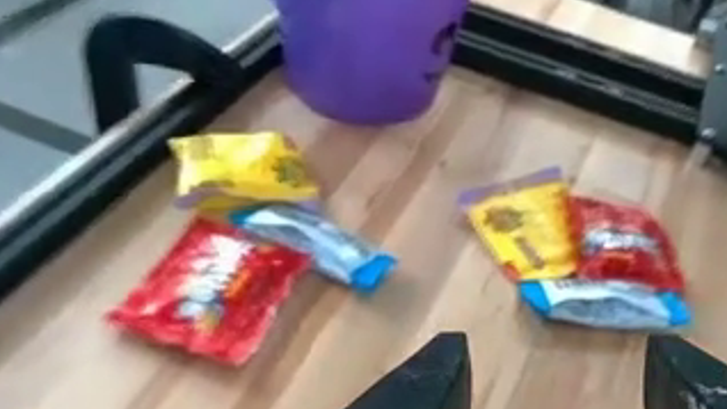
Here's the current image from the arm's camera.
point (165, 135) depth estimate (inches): 18.4
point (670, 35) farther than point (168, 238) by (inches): 9.1
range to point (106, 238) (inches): 16.5
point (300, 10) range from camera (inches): 18.3
